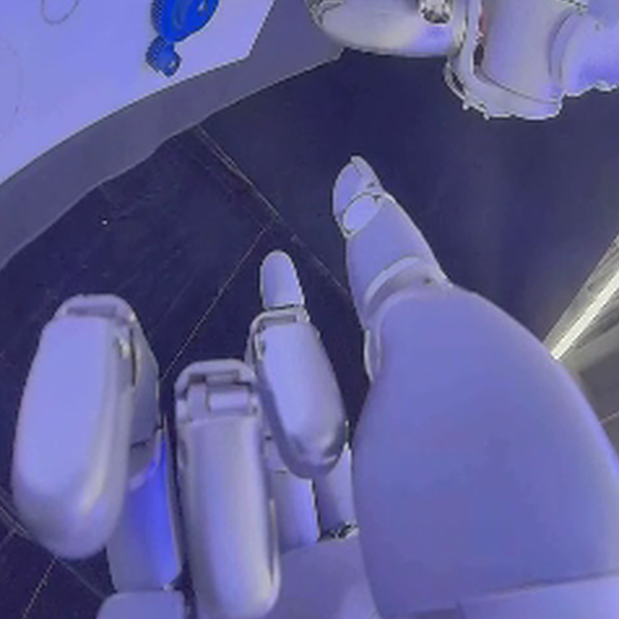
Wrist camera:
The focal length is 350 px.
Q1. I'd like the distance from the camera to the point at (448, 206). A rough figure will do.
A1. The range from the camera to the point at (448, 206) is 1.12 meters.

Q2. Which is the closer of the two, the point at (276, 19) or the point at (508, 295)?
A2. Between the point at (276, 19) and the point at (508, 295), the one that comes first in depth is the point at (276, 19).

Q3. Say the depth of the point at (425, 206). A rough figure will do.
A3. The point at (425, 206) is at a depth of 1.14 meters.

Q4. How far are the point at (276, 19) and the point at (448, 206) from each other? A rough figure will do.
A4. Going straight from the point at (276, 19) to the point at (448, 206) covers 0.90 meters.

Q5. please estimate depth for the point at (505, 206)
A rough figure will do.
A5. Seen from the camera, the point at (505, 206) lies at a depth of 1.08 meters.

